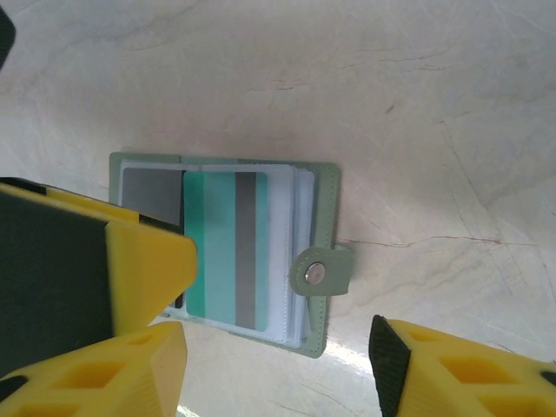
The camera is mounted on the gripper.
- If we want the gripper farther from the teal card seen at x=227, y=248, do we nudge it right or left?
1) right
2) left
- 1
- what sideways direction should the dark grey card seen at x=148, y=191 move in to be centred in the image horizontally?
1) right
2) left
- 1
